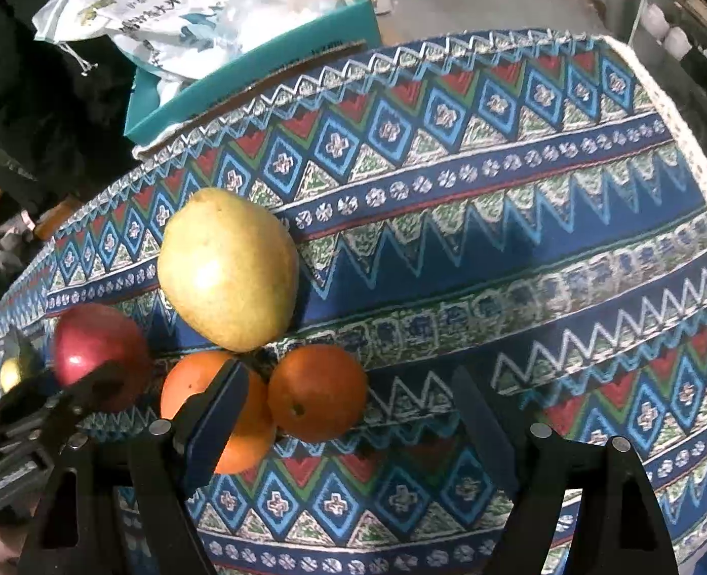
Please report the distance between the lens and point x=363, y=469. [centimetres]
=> 14 cm
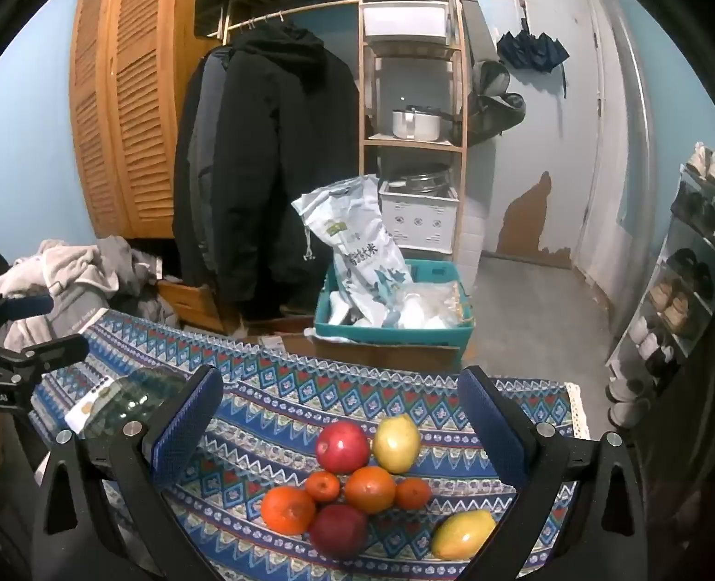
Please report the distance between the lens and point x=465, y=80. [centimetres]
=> 57 cm
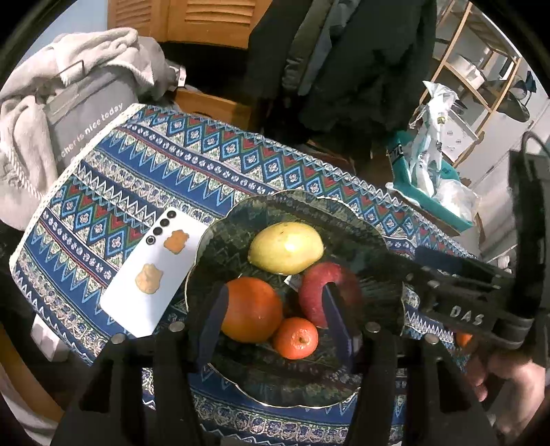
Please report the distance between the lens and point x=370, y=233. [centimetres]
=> 26 cm
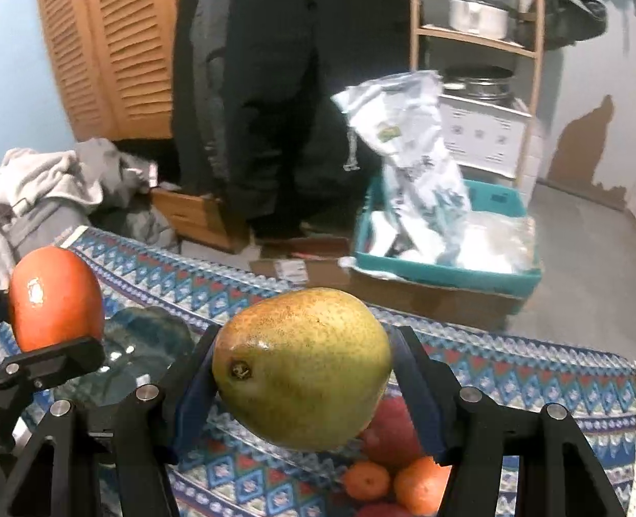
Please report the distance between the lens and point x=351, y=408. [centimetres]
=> 9 cm
